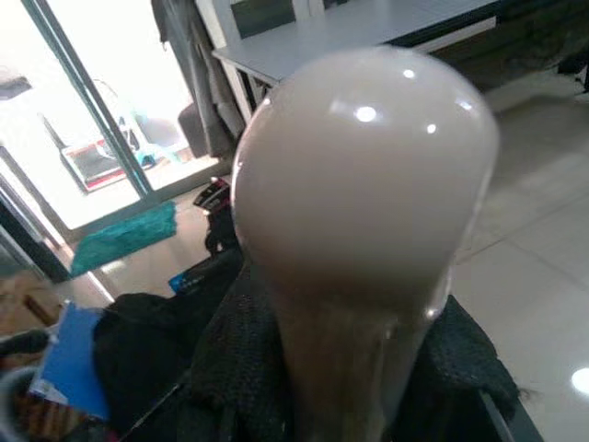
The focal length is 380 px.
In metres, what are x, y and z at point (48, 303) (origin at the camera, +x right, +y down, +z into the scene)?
(-0.594, 0.198, 0.882)

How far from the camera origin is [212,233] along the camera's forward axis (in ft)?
3.385

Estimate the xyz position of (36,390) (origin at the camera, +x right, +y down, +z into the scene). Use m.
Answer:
(-0.421, 0.274, 0.597)

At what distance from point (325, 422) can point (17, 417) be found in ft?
2.446

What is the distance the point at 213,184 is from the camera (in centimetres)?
103.2

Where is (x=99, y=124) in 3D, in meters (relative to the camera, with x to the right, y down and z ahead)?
(-0.875, -0.417, 1.640)

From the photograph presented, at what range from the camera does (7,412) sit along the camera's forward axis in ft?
1.894

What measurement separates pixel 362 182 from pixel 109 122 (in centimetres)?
185.1

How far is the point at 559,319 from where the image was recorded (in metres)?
0.830

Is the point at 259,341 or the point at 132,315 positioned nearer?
the point at 259,341

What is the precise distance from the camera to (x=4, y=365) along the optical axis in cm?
63.9

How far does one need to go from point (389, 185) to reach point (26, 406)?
785mm

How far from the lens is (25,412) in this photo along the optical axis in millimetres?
605

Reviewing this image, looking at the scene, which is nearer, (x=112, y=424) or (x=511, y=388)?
(x=511, y=388)

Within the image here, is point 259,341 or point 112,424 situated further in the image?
point 112,424

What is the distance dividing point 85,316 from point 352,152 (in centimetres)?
99.5

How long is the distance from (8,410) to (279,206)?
748mm

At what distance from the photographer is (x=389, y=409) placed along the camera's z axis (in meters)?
0.061

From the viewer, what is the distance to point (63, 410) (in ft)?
2.138

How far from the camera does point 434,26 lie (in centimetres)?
67.1
